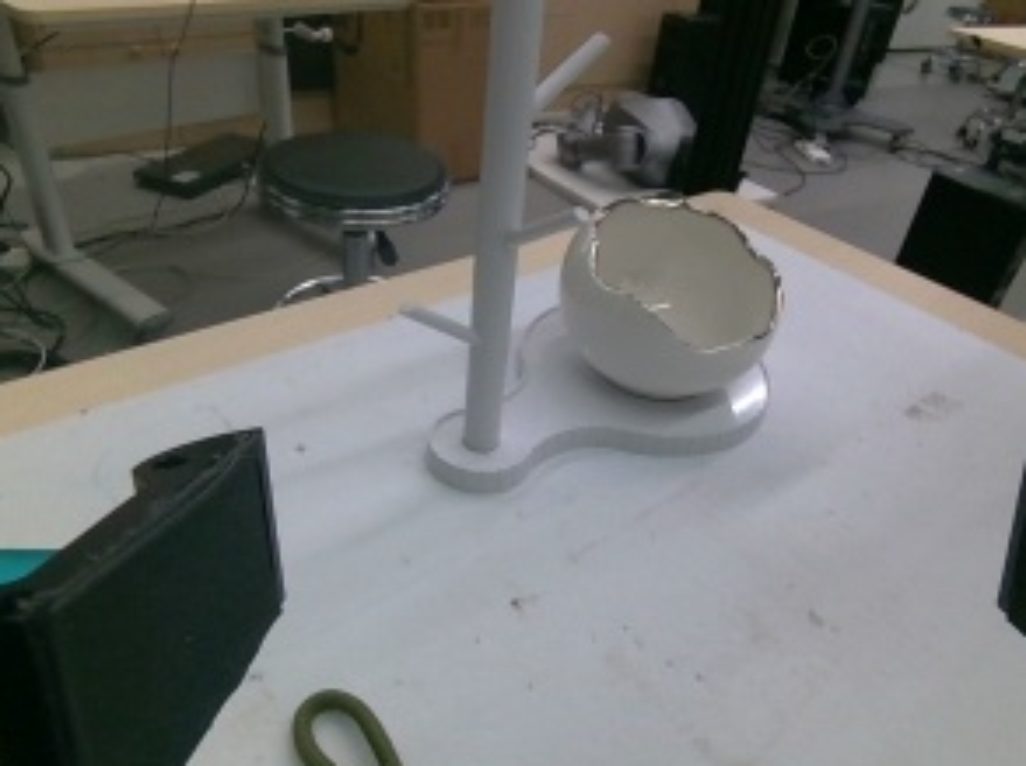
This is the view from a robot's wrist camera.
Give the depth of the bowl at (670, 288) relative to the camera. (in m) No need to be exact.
0.50 m
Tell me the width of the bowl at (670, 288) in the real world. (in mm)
136 mm
